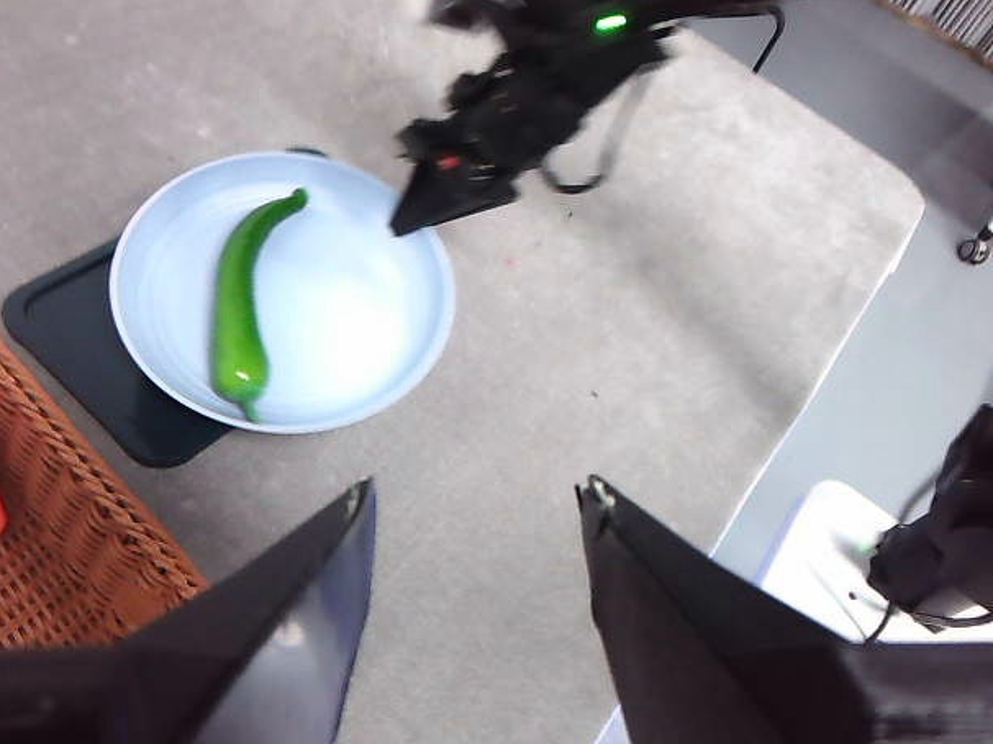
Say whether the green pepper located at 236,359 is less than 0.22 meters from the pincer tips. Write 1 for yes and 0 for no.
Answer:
0
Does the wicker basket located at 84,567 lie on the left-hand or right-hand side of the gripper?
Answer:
Easy: left.
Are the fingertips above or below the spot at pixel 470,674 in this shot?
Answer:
The fingertips appear above the spot at pixel 470,674 in the shot.
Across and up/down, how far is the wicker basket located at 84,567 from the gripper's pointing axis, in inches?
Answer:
Move the gripper 8.1 inches left and 6.6 inches down.
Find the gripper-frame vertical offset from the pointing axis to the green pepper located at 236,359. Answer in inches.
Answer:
The up/down move of the end effector in its own frame that lines it up with the green pepper located at 236,359 is 3.8 inches down.
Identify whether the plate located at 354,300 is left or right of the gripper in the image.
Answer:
I'd say left.
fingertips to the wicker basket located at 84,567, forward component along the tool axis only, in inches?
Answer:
Around 8.5 inches forward.
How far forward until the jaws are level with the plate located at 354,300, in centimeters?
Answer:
The plate located at 354,300 is 41.3 centimeters ahead.
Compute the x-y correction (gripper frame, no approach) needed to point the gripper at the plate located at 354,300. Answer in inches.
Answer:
Aligning the claw with the plate located at 354,300 in gripper coordinates takes 3.6 inches left and 3.3 inches down.
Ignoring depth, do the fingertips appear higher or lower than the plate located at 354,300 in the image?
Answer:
In the image, the fingertips appear lower than the plate located at 354,300.
